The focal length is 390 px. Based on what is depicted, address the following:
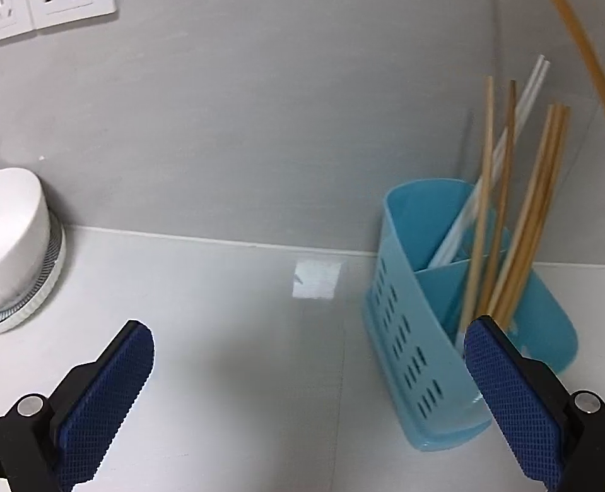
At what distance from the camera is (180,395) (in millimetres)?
295

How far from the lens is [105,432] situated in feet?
0.252

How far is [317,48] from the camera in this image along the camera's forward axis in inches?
9.58

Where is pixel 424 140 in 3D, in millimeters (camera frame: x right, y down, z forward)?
(97, -83, 290)

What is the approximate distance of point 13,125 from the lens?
307mm

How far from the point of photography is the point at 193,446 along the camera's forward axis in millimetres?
266

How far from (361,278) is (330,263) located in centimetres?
3.5

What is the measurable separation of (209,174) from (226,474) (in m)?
0.253

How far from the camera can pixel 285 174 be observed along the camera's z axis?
1.086 feet

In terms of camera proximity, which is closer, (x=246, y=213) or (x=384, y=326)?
(x=384, y=326)

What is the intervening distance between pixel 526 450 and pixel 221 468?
0.250 m

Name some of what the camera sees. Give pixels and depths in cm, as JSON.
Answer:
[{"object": "blue slotted plastic utensil holder", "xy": [411, 328], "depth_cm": 23.8}, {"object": "white countertop", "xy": [234, 285], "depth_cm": 37.0}]

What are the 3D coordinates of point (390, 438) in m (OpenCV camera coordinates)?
(0.068, 0.152, 0.273)

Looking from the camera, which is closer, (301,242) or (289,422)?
(289,422)

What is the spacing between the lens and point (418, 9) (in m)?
0.213

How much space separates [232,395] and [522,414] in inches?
10.30

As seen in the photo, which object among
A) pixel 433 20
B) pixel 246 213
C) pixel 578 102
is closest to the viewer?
pixel 433 20

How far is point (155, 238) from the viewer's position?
40.8 centimetres
